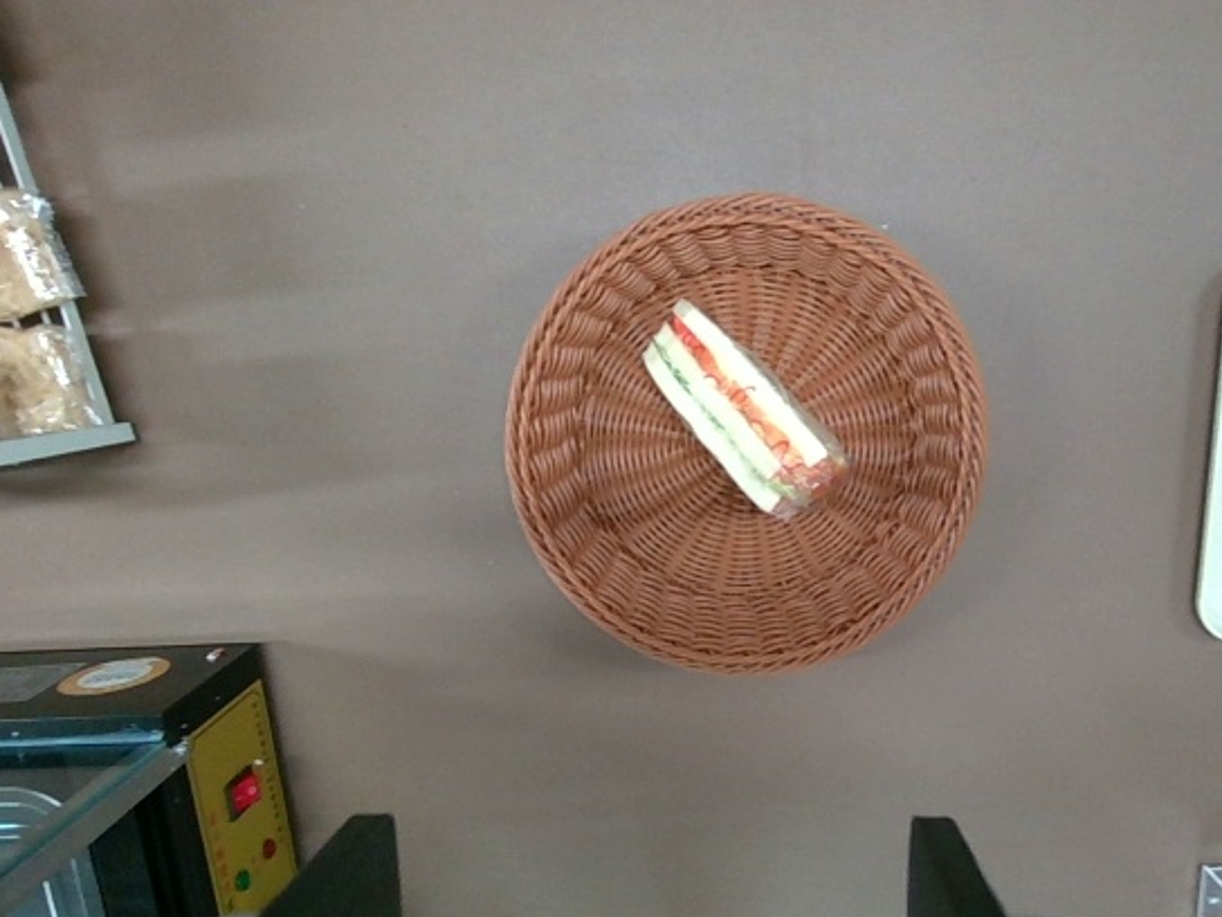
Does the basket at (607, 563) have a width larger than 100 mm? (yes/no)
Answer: yes
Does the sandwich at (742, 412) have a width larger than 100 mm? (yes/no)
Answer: no
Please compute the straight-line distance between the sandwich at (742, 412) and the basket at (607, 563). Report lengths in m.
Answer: Straight line: 0.16 m.
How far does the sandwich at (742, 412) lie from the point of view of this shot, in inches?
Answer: The sandwich at (742, 412) sits about 19 in away.
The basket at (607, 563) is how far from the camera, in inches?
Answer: Somewhere near 23 in.
